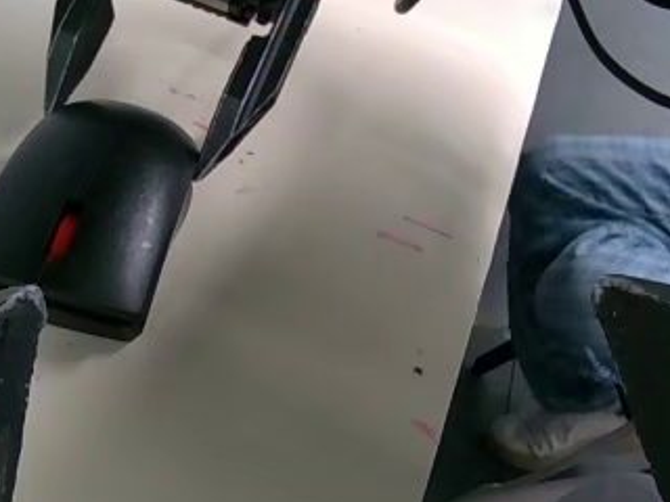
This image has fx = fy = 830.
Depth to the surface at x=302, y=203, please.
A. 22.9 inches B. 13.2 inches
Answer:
B.
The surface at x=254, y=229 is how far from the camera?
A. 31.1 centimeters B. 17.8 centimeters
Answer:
A.
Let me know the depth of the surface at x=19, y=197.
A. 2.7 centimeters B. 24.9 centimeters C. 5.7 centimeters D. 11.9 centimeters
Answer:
B.
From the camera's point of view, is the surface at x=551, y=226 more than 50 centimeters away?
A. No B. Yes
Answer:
B.
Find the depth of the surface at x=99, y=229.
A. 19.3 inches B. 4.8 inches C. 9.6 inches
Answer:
C.
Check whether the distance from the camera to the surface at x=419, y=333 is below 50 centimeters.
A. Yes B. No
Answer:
A.
